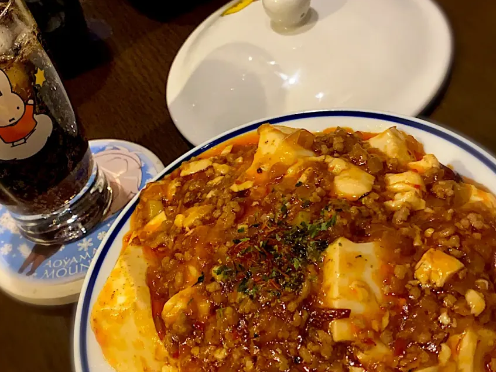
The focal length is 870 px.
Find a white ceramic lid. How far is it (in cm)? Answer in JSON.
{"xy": [311, 52], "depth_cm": 48.8}
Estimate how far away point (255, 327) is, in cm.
36.4
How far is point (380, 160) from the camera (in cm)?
39.9
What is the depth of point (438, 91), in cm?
47.1
